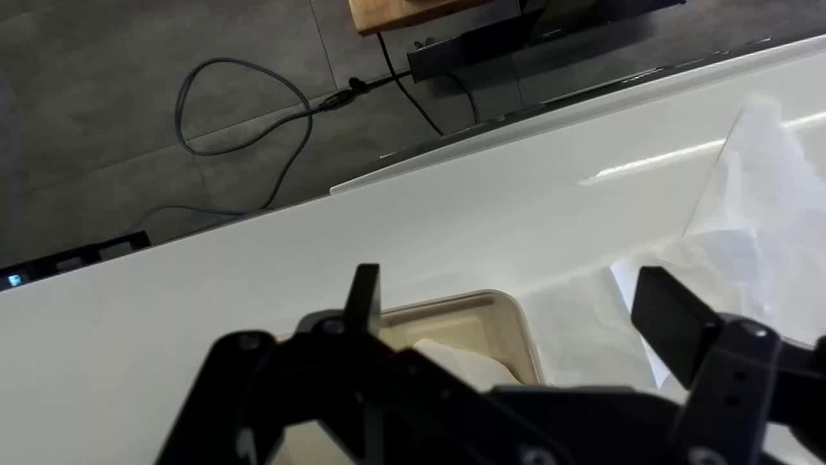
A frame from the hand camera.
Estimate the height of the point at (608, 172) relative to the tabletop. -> It's 0 mm up.
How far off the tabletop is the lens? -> It's 424 mm up.
